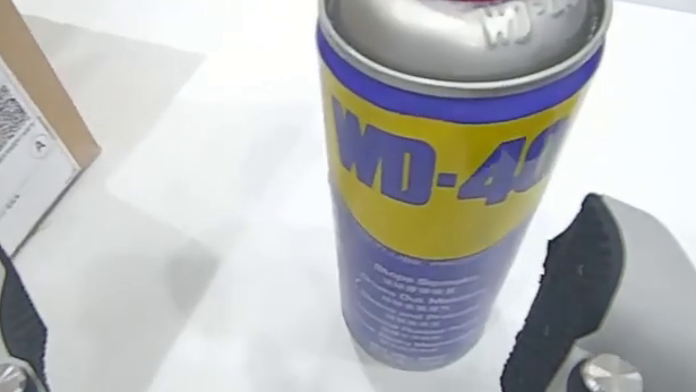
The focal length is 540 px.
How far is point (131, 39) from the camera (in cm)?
38.1
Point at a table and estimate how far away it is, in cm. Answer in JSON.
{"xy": [169, 144], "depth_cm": 32.0}
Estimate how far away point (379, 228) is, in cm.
15.0
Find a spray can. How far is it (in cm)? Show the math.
Position in the image: (458, 131)
Endpoints: (317, 12), (576, 113)
Apparent span = √((576 - 317)² + (113 - 12)²) = 278 px
Real span ≈ 6.1 cm
Distance from the camera = focal length × real span / apparent span = 540 × 6.1 / 278 = 11.8 cm
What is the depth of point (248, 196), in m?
0.290
